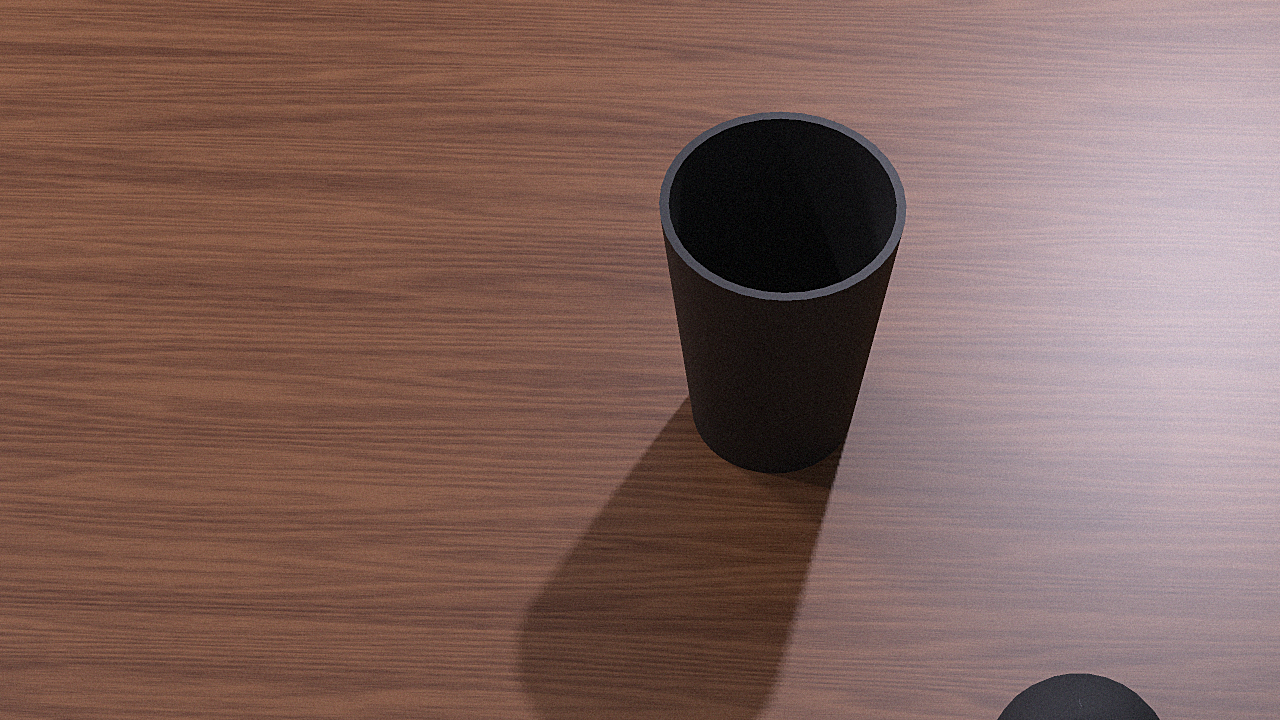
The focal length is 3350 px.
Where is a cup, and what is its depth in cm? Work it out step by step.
Position in the image: (779, 237)
Edge pixels: (675, 308), (890, 273)
Span in the image = sqrt((890 - 675)^2 + (308 - 273)^2) = 218 px
Physical span: about 7.0 cm
Distance = focal length * physical span / span in the image = 3350 * 7.0 / 218 = 107.6 cm
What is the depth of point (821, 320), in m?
1.036
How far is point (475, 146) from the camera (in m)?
1.202
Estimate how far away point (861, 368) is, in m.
1.086
